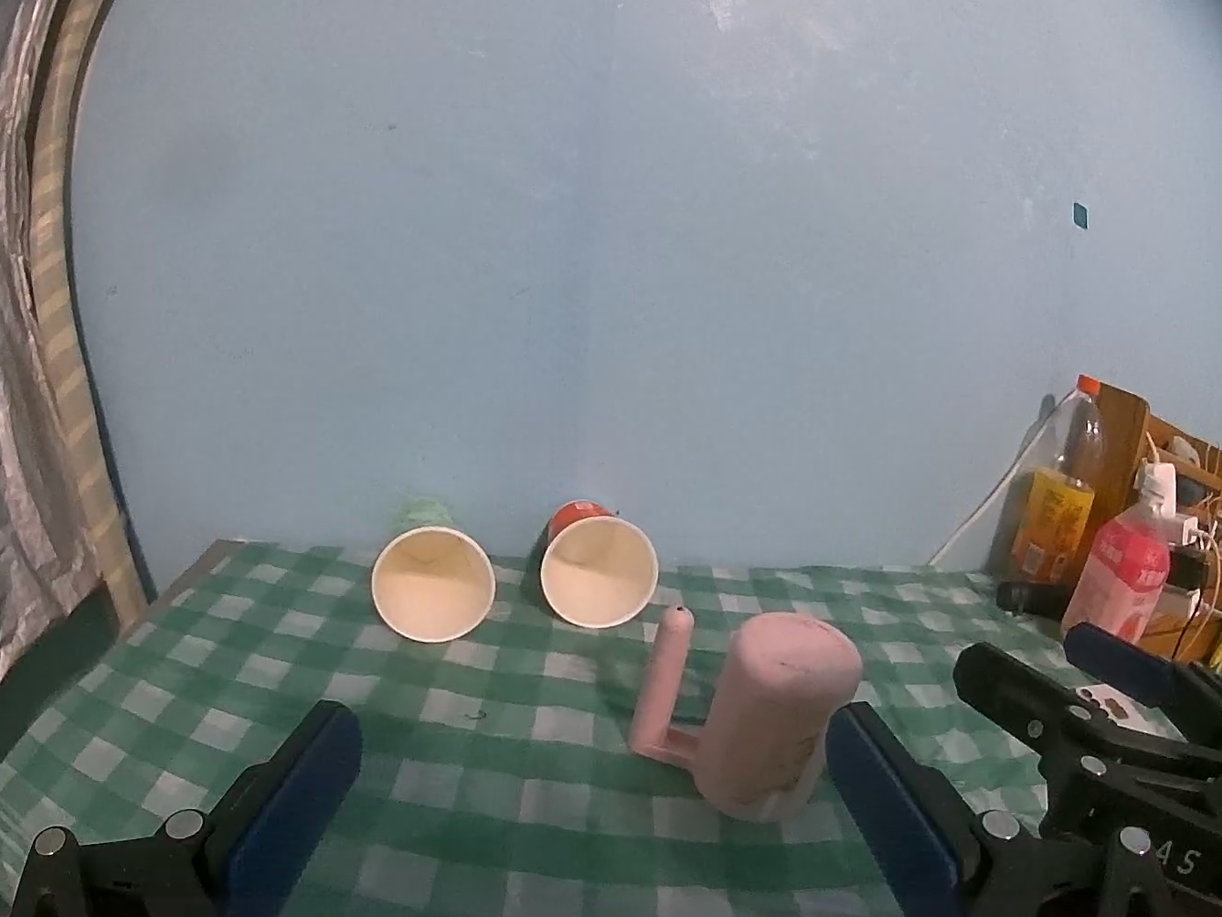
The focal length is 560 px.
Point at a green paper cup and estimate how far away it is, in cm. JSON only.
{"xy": [432, 579], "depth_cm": 41.8}
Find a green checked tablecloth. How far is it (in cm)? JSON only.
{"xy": [504, 839], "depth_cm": 24.8}
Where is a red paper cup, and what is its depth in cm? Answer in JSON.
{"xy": [597, 565], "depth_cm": 47.6}
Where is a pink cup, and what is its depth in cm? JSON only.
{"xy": [778, 716], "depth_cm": 23.9}
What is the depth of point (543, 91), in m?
0.35
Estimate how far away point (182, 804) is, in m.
0.22
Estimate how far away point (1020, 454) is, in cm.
51.6
